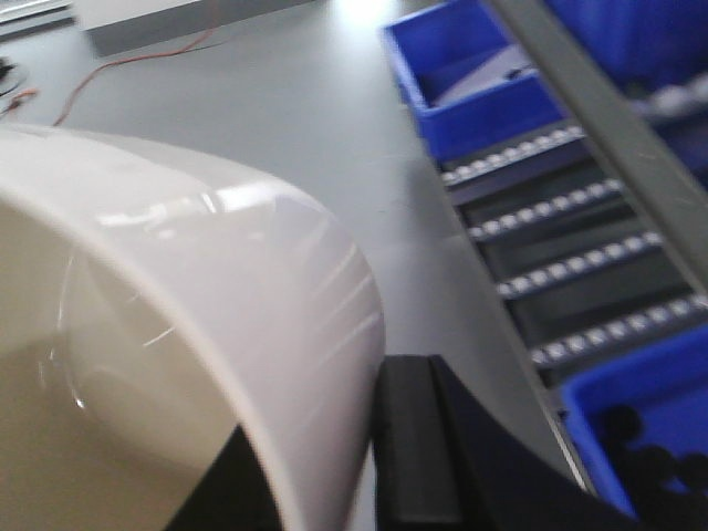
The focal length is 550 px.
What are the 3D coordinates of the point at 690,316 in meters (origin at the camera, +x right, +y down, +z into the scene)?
(0.579, 0.120, 0.948)

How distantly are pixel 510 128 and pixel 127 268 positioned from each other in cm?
131.1

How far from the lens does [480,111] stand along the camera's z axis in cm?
123.5

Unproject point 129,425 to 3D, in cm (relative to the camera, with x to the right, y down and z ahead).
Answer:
(-8.1, 6.5, 20.0)

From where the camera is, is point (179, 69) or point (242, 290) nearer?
point (242, 290)

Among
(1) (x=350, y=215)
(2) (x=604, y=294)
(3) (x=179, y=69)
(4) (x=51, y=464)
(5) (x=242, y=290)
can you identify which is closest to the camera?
(5) (x=242, y=290)

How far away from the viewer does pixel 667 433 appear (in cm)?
96.3

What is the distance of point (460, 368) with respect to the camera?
1.137 m

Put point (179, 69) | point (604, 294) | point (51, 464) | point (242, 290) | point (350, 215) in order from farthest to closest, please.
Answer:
point (179, 69) > point (350, 215) > point (604, 294) > point (51, 464) > point (242, 290)

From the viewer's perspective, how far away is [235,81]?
83.08 inches

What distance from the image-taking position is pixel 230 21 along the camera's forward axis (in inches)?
83.09

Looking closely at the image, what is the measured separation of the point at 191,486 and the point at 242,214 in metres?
0.112

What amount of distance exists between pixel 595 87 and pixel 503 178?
0.712 m

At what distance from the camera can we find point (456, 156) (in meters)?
1.315

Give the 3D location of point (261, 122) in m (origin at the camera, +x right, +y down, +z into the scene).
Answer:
(-0.316, -0.432, 1.888)

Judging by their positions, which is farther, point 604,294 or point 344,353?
point 604,294

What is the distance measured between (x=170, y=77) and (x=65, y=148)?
2.310 m

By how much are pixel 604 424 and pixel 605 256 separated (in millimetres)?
313

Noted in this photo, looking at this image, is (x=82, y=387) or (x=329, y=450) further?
(x=82, y=387)

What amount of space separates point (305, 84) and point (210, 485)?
2033mm

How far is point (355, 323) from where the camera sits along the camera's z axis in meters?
0.116

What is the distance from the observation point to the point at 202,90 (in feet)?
6.925

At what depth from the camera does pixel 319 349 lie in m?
0.097
